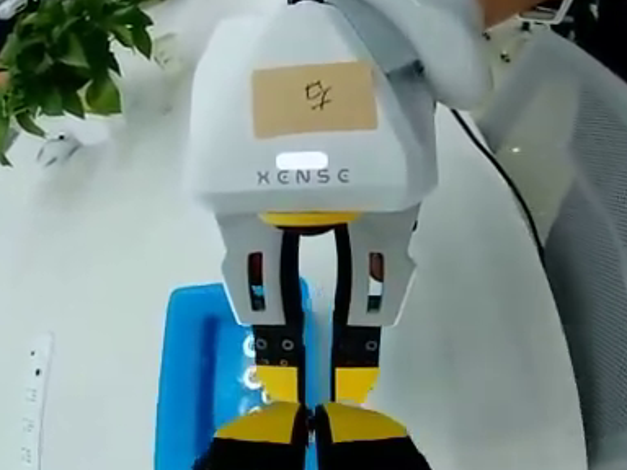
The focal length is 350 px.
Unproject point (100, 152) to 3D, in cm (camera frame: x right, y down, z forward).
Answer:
(-39.5, -15.7, 54.2)

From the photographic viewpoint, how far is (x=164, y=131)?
521 mm

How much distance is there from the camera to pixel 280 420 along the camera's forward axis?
0.322 feet

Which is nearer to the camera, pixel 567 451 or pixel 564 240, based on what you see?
pixel 567 451

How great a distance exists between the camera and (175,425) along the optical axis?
0.231 meters

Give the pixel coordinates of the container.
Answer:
(196, 377)

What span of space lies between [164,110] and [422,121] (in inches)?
23.54

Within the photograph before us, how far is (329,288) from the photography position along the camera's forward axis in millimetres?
314

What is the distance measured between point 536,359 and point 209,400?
0.940 ft

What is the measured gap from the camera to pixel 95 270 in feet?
1.260

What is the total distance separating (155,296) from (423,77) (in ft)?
1.141

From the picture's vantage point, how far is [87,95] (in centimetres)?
43.4

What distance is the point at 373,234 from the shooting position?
0.140 meters

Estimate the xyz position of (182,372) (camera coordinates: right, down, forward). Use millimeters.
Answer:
(-111, 116, 260)

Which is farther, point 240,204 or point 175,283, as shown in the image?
point 175,283

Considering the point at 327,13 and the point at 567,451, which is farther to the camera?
the point at 567,451

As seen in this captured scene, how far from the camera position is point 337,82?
0.068m

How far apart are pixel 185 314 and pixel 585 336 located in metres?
0.378
